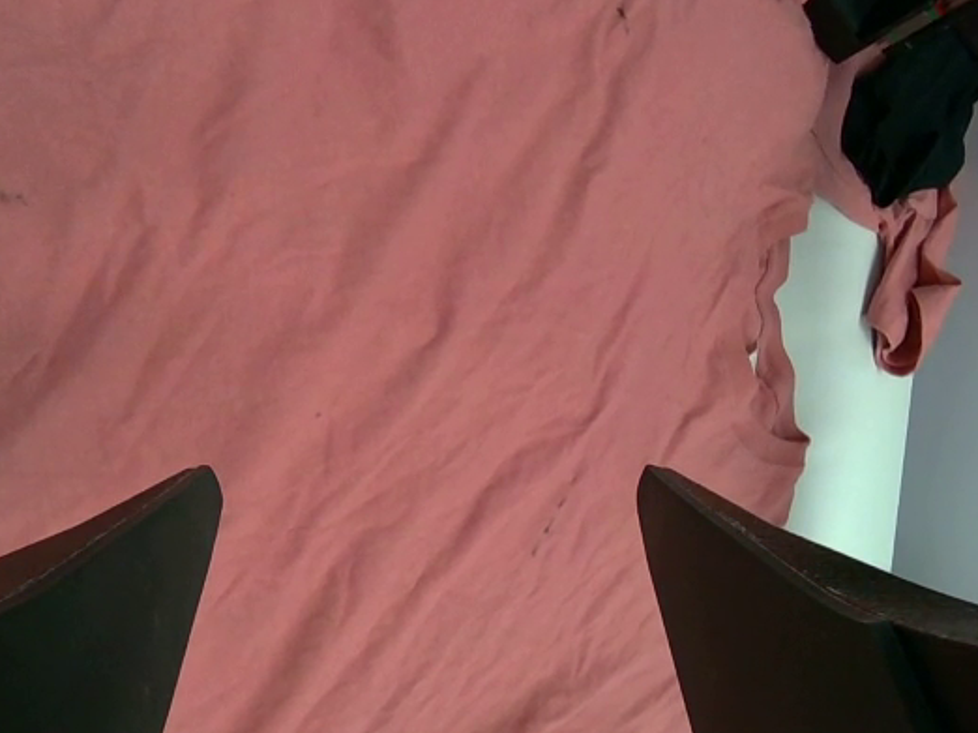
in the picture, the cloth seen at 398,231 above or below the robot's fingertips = above
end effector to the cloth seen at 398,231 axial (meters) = 0.161
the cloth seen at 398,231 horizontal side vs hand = left
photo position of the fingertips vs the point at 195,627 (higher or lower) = higher
